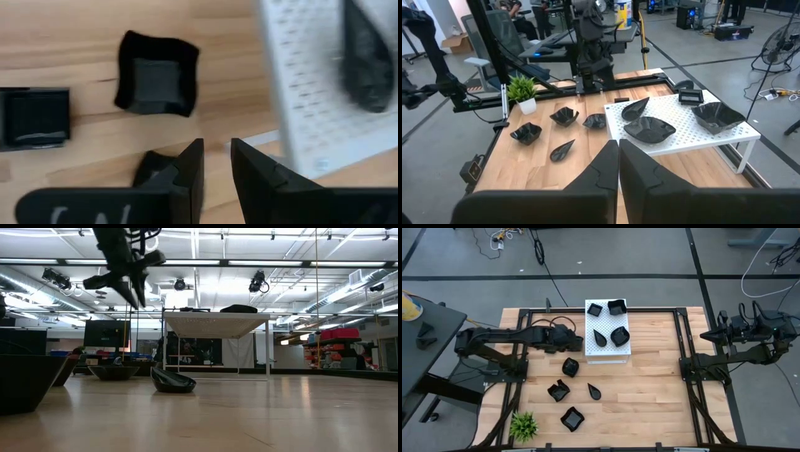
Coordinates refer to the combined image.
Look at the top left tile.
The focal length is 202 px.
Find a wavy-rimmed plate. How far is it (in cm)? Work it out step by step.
Pixel: (157, 74)
Endpoints: (118, 70), (196, 77)
Span in the image = sqrt((196 - 118)^2 + (77 - 70)^2) = 78 px
Real span: about 9.6 cm
Depth = focal length * real span / span in the image = 202 * 9.6 / 78 = 24.9 cm
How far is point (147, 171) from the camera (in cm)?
22.2
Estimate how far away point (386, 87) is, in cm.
15.3
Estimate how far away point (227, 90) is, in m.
0.283
